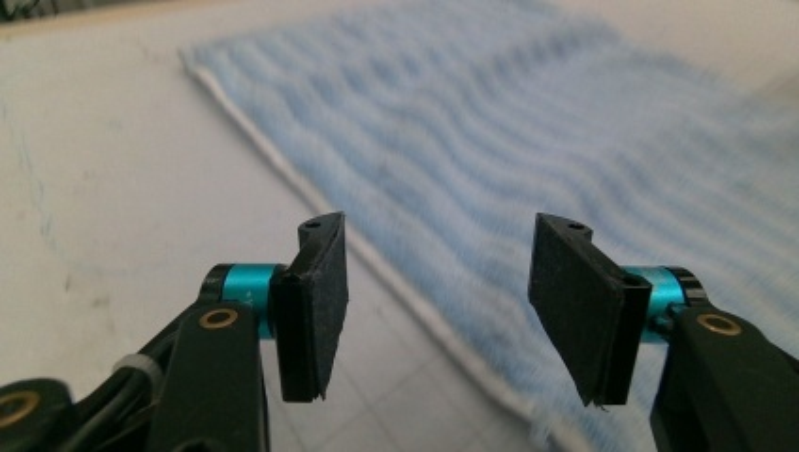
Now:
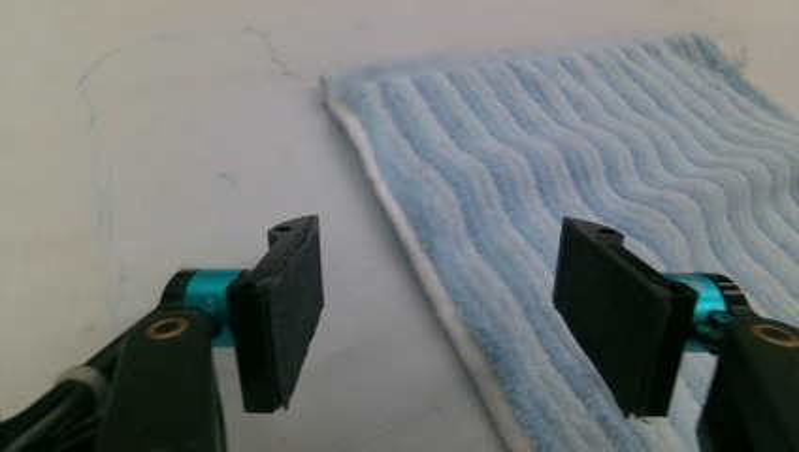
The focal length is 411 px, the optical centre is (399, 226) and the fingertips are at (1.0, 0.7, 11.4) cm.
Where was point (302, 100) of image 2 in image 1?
[167, 70]
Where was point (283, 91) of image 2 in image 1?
[152, 68]
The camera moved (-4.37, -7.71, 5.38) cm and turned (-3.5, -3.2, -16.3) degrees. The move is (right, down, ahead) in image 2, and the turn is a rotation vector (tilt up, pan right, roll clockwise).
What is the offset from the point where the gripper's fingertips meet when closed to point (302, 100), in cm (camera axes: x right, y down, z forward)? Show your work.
Match in image 1: (167, 70)
Lens distortion: small
Corrected for the turn = (167, 70) rotated by (3.5, 3.2, 16.3) degrees = (246, -11)
Shift in y = -11 - 100 = -111 px
Pixels from centre = -11 - 226 = -237 px
Depth = (focal length * move down - pixels from centre * move ahead) / shift = (411 * (-7.71) - (-237) * 5.38) / (-111) = (-3168.81 - (-1275.06)) / (-111) = -1893.75 / (-111) = 17.1 cm
Right of the camera = (x - centre x) * depth / focal length = (302 - 399) * 17.1 / 411 = -4.0 cm
Down from the camera = (y - centre y) * depth / focal length = (100 - 226) * 17.1 / 411 = -5.2 cm
From the fingertips = (right, down, depth) - fingertips = (-4.0, -5.2, 17.1) - (1.0, 0.7, 11.4) = (-5.0, -5.9, 5.7) cm
Between the fingers? no
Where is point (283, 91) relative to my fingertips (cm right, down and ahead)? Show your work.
Match in image 1: (152, 68)
Lens distortion: small
Corrected for the turn = (152, 68) rotated by (3.5, 3.2, 16.3) degrees = (232, -17)
Shift in y = -17 - 91 = -108 px
Pixels from centre = -17 - 226 = -243 px
Depth = (focal length * move down - pixels from centre * move ahead) / shift = (411 * (-7.71) - (-243) * 5.38) / (-108) = (-3168.81 - (-1307.34)) / (-108) = -1861.47 / (-108) = 17.2 cm
Right of the camera = (x - centre x) * depth / focal length = (283 - 399) * 17.2 / 411 = -4.9 cm
Down from the camera = (y - centre y) * depth / focal length = (91 - 226) * 17.2 / 411 = -5.6 cm
From the fingertips = (right, down, depth) - fingertips = (-4.9, -5.6, 17.2) - (1.0, 0.7, 11.4) = (-5.9, -6.3, 5.8) cm
Between the fingers? no
